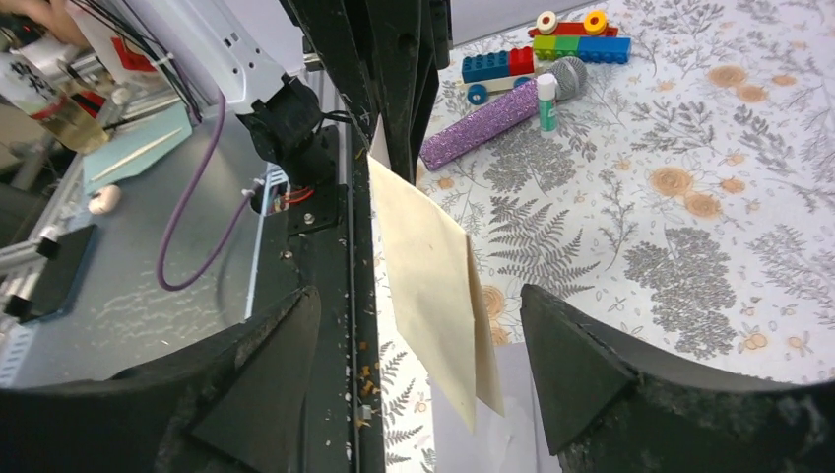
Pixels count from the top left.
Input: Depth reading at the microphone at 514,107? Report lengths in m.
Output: 0.532 m
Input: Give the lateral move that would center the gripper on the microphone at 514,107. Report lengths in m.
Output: right 0.117 m
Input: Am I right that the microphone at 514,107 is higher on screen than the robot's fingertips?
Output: yes
